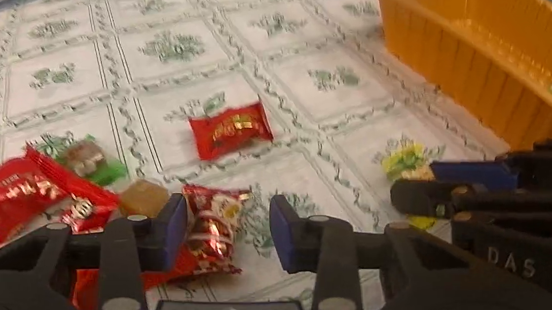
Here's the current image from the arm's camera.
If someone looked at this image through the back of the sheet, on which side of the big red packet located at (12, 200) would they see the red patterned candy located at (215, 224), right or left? left
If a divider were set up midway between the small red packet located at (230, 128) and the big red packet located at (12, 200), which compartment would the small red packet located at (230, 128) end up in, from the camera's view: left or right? right
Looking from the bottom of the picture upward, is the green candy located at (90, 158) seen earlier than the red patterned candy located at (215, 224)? no
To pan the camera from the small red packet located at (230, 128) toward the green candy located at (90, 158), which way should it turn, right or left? left
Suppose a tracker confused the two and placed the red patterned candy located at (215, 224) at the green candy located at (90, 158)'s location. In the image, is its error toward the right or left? left
